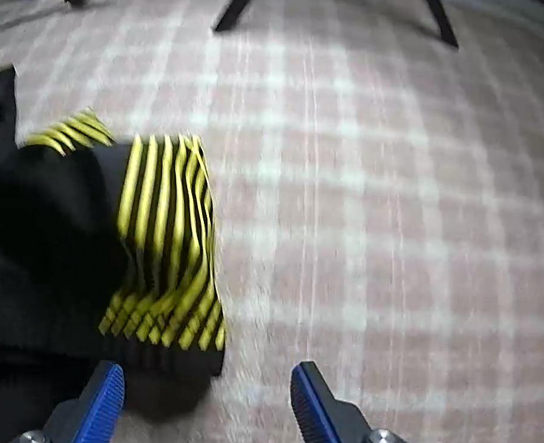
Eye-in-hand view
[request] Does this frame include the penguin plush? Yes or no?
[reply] no
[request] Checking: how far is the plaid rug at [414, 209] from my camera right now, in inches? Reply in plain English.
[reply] The plaid rug at [414, 209] lies at roughly 8.1 in from the camera.
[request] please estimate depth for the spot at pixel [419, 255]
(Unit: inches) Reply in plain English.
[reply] The spot at pixel [419, 255] lies at roughly 7.6 in from the camera.
